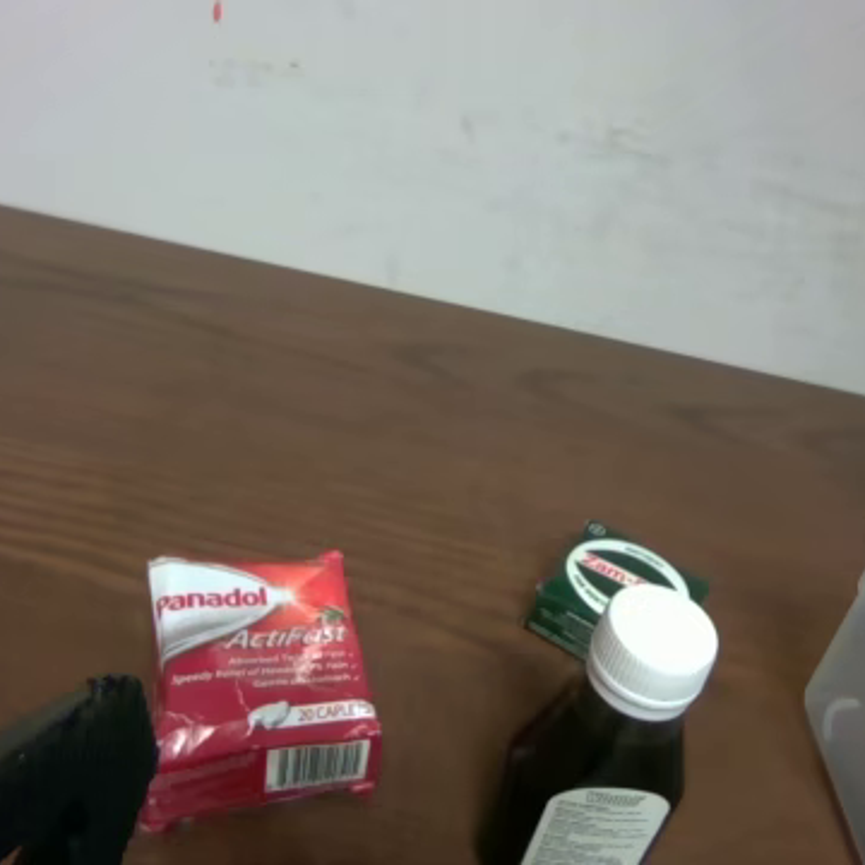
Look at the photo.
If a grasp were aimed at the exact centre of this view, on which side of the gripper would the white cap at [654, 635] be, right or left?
Right.
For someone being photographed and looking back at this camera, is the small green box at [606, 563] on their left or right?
Left.
